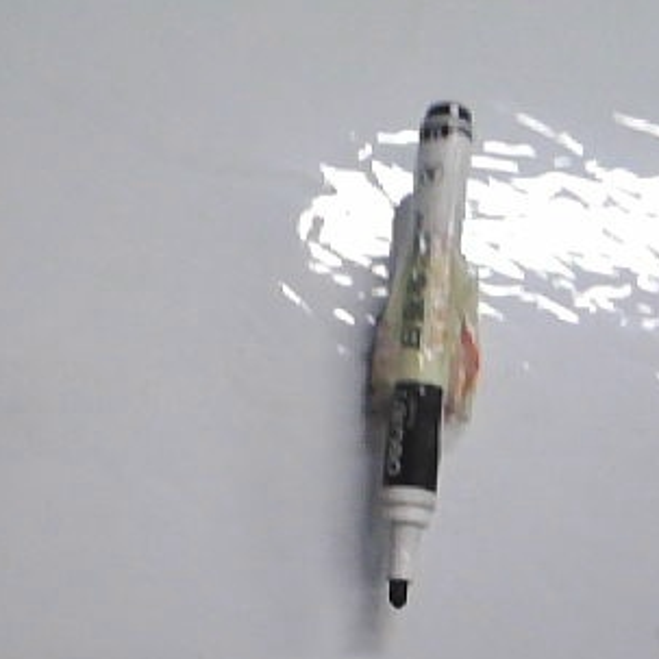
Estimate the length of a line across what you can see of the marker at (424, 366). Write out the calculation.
True size: about 12.1 cm
Opposite edges: (389, 544), (471, 132)
Size in pixels = sqrt((471 - 389)^2 + (544 - 132)^2) = 420 px
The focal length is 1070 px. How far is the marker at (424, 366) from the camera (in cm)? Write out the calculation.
Depth = focal length * true size / size in pixels = 1070 * 12.1 / 420 = 30.8 cm
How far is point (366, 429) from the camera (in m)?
0.30
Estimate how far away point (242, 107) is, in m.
0.32
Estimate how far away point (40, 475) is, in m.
0.29
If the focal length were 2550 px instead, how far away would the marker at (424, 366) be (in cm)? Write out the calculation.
Depth = focal length * true size / size in pixels = 2550 * 12.1 / 420 = 73.5 cm
